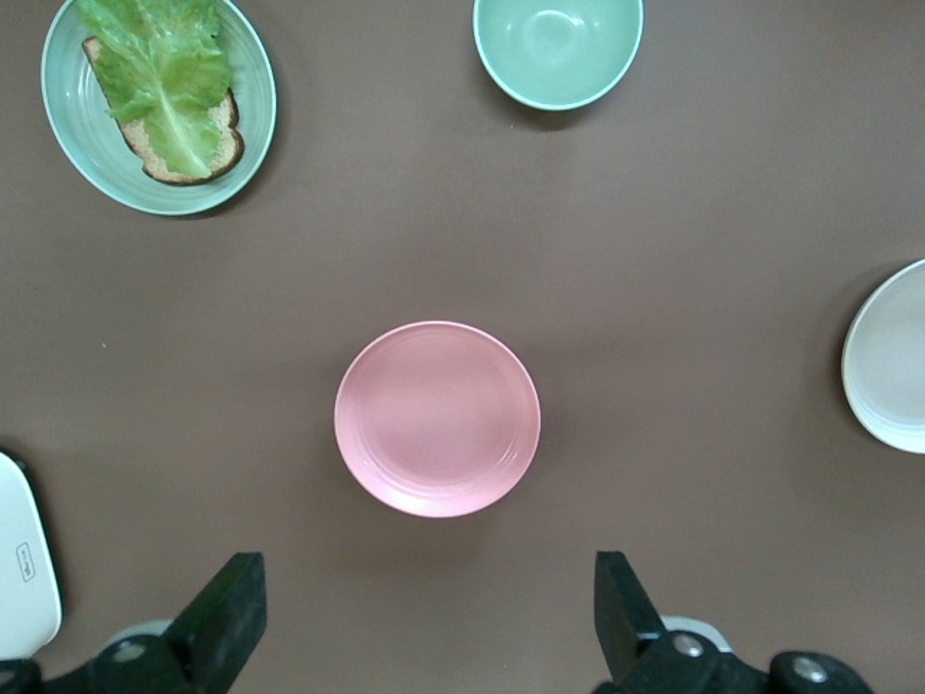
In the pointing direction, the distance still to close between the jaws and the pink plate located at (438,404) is 392 mm.
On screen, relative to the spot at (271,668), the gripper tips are higher.
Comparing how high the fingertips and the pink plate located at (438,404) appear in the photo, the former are lower.
